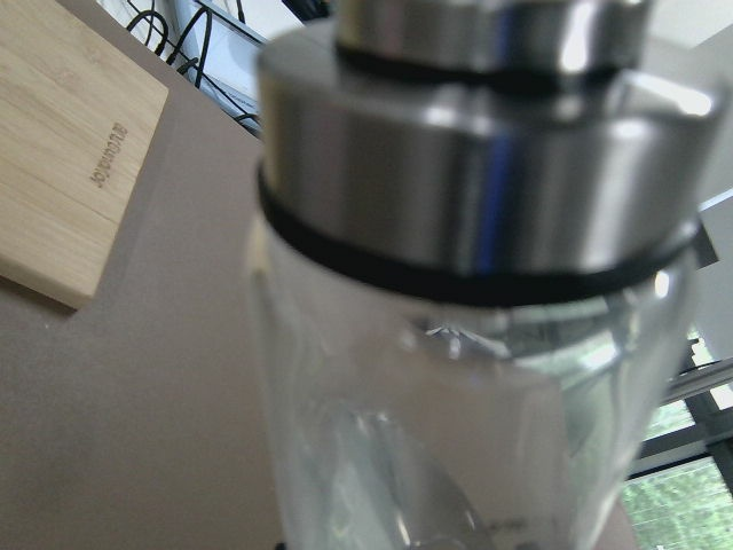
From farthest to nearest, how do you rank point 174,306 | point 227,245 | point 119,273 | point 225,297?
point 227,245 > point 225,297 > point 174,306 > point 119,273

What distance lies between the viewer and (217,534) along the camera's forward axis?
323 mm

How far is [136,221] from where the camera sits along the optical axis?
39.1 centimetres

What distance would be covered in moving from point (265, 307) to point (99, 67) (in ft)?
0.755

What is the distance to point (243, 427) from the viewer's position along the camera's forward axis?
0.378m

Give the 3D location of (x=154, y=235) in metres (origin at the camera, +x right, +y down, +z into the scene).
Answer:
(-0.160, -0.028, 0.397)

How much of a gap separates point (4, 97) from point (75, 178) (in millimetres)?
63

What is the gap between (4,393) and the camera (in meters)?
0.269

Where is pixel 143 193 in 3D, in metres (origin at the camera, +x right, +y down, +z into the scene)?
(-0.173, -0.062, 0.409)

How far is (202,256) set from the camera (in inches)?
16.84

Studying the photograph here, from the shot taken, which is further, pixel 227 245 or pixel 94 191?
pixel 227 245

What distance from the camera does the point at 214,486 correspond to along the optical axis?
33.8 cm

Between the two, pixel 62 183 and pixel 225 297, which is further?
pixel 225 297

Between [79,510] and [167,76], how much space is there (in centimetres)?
38.8

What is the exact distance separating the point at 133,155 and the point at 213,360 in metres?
0.164

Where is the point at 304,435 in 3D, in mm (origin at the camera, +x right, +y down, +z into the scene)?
(-34, 88, 285)

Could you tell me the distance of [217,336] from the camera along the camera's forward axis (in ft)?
1.311

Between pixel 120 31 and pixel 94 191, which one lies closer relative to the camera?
pixel 94 191

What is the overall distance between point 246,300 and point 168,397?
0.119 meters

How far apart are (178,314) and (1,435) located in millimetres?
138

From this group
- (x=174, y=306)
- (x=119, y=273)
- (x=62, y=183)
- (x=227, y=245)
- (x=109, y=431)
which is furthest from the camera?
(x=227, y=245)

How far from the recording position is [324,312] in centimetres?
34.4

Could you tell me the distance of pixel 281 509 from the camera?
369 millimetres
